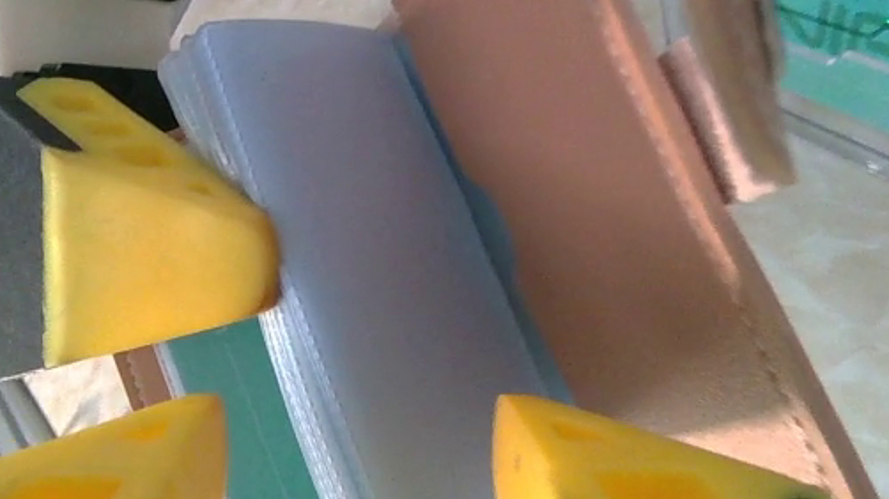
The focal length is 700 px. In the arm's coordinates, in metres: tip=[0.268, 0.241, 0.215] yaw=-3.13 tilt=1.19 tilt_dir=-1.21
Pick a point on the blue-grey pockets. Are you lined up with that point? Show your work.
Blue-grey pockets: at (385, 317)
Where the gripper would land if it went straight down: (452, 456)
Gap right in the picture ≈ -0.004 m
Gap up in the picture ≈ 0.021 m
Picture right, in the arm's axes = (cos(yaw), sin(yaw)) = (cos(-3.13), sin(-3.13)) = (-1.000, -0.012)
Picture up, in the arm's axes = (-sin(yaw), cos(yaw)) = (0.012, -1.000)
Move = gap right × picture right + gap up × picture up = -0.004 × (-1.000, -0.012) + 0.021 × (0.012, -1.000) = (0.004, -0.021) m
Goal = tip + move = (0.268, 0.241) + (0.004, -0.021) = (0.272, 0.220) m
Distance to move = √(0.004² + (-0.021)²) = 0.021 m
Lined up (within 0.02 m)? 0.021 ≥ 0.02, so no
